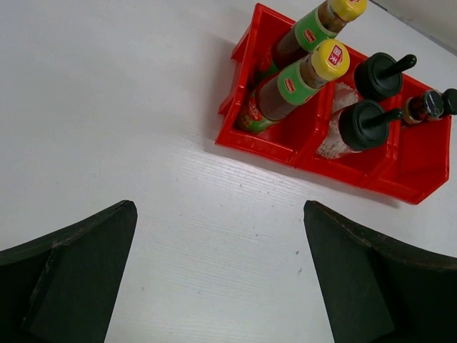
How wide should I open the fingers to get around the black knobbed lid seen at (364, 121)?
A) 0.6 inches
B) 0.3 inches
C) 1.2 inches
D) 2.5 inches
D)
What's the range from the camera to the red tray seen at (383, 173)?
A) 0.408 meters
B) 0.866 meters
A)
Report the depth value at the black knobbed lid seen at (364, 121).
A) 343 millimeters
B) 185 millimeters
A)
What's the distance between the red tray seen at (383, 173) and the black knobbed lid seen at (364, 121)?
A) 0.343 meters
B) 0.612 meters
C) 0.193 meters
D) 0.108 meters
D)
